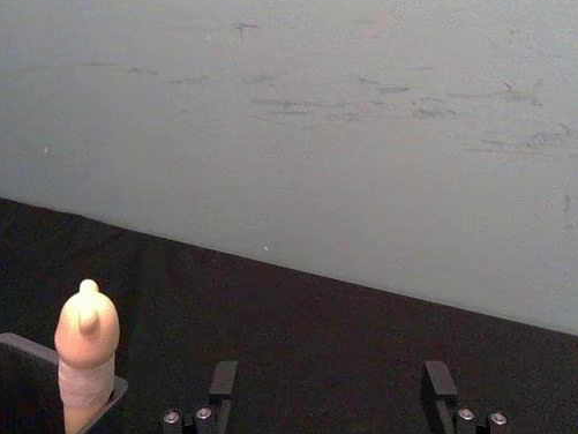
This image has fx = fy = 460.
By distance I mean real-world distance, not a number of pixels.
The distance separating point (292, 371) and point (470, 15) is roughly 11.2 inches.
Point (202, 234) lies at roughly 19.3 inches from the camera.
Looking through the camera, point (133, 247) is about 19.0 inches away.
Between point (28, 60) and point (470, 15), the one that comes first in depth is point (470, 15).
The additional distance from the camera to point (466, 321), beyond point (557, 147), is 2.2 inches.
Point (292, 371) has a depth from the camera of 13.4 inches.
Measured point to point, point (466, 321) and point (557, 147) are 6.1 inches apart.
